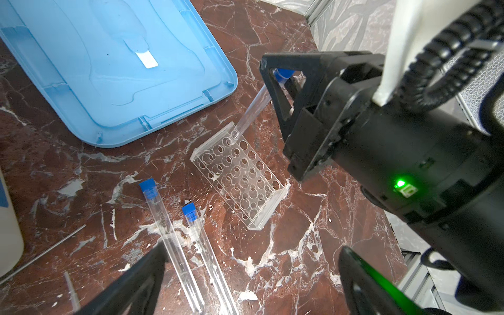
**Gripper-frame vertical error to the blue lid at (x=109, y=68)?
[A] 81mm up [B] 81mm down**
A

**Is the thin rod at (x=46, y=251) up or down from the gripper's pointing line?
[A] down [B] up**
A

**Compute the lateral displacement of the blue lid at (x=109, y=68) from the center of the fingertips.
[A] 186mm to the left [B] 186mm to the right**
A

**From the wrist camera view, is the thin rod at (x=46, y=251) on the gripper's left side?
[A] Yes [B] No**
A

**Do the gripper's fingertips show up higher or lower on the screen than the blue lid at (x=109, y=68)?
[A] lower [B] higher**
A

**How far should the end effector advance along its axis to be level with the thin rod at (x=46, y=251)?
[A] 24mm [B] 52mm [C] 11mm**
B

